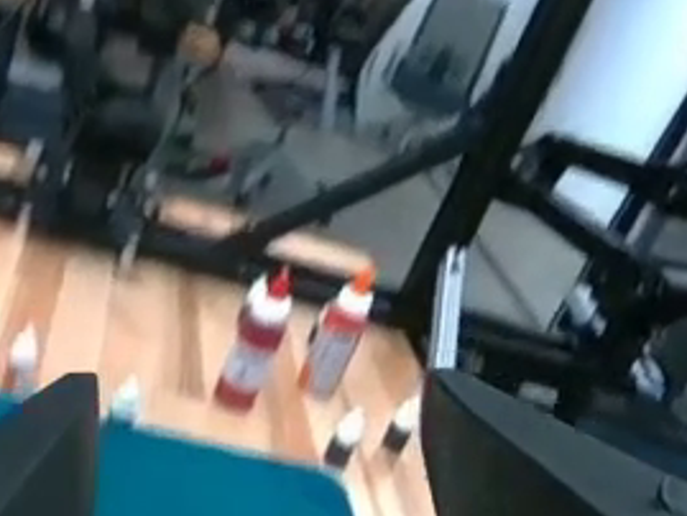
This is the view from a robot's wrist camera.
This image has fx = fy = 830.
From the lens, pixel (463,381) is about 10.3 centimeters away.
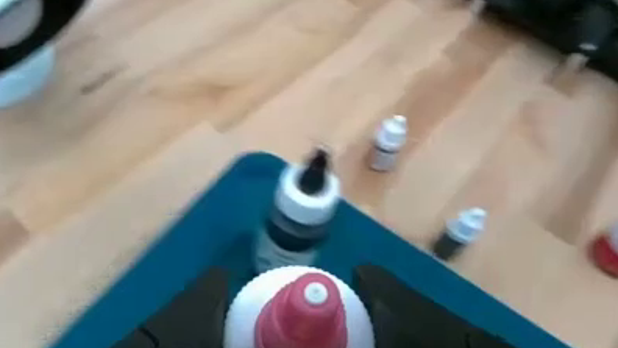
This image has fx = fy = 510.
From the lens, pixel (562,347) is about 26.5 centimeters away.
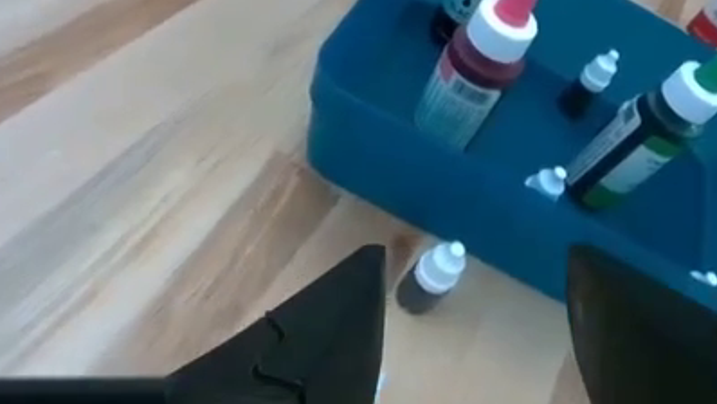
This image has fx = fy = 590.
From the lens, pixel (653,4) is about 48.3 centimeters away.
